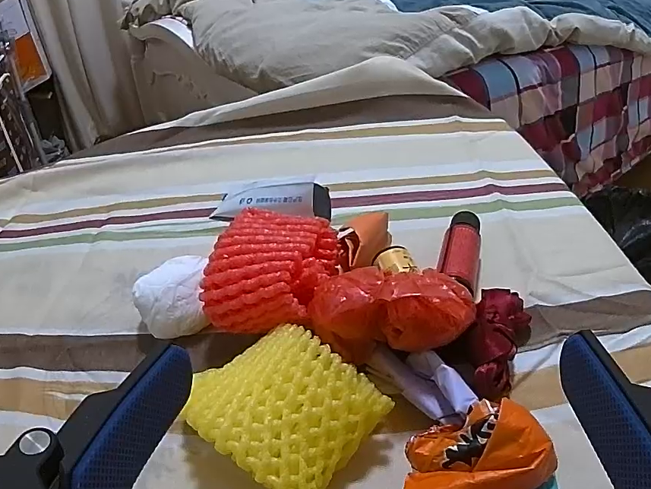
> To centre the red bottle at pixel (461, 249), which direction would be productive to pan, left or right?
right
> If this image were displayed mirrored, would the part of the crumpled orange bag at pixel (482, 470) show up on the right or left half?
left
